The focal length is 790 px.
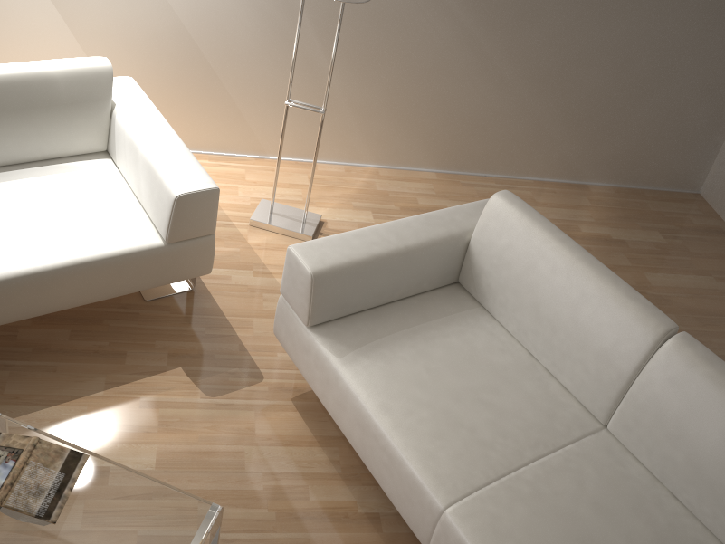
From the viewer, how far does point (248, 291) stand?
125 inches

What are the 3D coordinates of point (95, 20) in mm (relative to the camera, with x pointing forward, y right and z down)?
(3373, -1189, -1114)

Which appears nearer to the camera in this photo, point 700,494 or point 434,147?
point 700,494

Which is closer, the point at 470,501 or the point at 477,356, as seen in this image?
the point at 470,501

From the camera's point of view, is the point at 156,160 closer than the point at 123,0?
Yes

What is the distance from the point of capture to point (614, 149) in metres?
4.25

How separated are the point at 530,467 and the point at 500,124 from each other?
2.22m

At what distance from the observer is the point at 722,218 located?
433 cm

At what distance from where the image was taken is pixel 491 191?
412 cm

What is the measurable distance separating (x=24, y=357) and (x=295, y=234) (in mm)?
1245

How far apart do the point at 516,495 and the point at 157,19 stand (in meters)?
2.49

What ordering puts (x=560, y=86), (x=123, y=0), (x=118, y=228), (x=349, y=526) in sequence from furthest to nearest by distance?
(x=560, y=86) → (x=123, y=0) → (x=118, y=228) → (x=349, y=526)

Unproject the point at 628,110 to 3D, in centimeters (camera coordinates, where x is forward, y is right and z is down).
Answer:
(410, 138, -83)

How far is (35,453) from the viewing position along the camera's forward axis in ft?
6.83

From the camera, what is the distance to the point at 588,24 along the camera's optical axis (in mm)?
3743

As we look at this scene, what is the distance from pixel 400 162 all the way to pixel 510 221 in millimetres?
1563

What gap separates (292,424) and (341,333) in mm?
403

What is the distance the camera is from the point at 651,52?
389 cm

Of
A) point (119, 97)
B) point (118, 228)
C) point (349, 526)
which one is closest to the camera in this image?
point (349, 526)

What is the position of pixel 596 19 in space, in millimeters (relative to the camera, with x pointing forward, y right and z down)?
(3733, 1126, -1207)

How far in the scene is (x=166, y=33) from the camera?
346 cm

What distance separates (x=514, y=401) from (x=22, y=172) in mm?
1887

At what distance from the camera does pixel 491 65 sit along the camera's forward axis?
3811 mm
